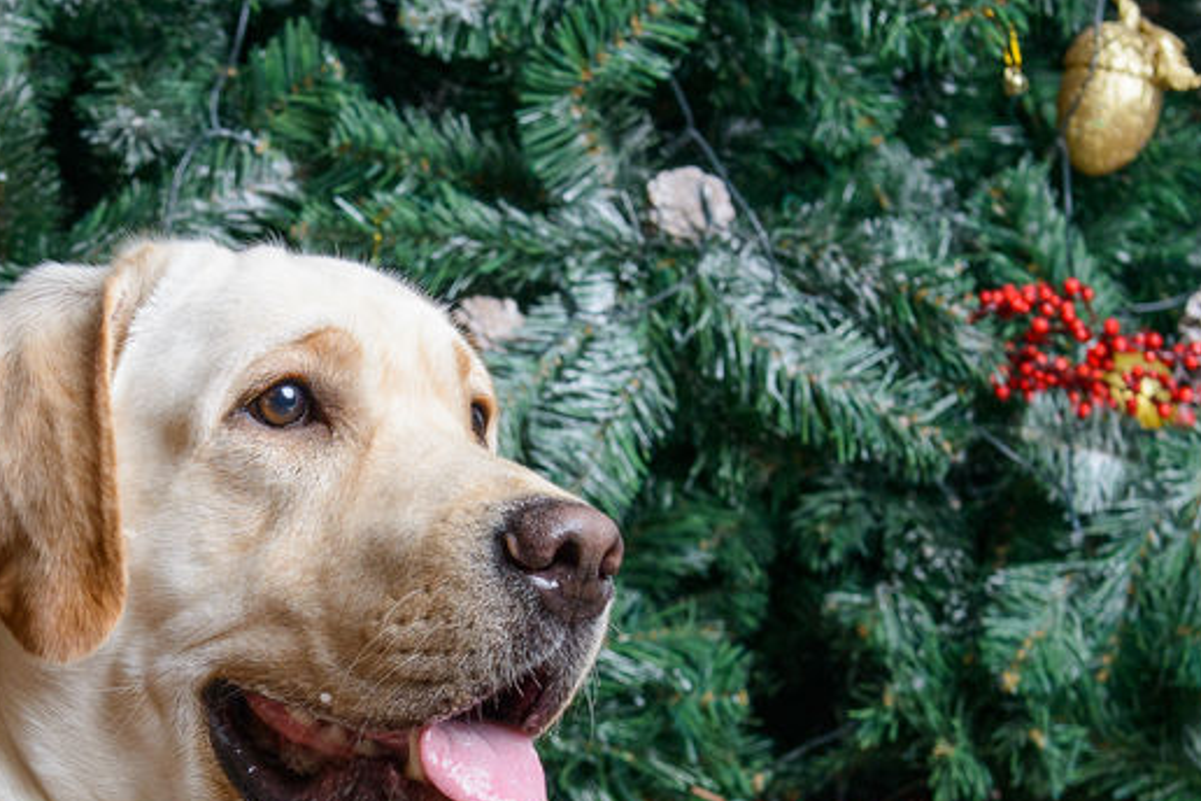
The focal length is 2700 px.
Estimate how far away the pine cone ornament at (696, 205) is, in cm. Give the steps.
Opposite edges: (649, 207), (735, 207)
True size ~ 9.5 cm
Size in pixels = 735 - 649 = 86 px
Depth = focal length * true size / size in pixels = 2700 * 9.5 / 86 = 298.3 cm
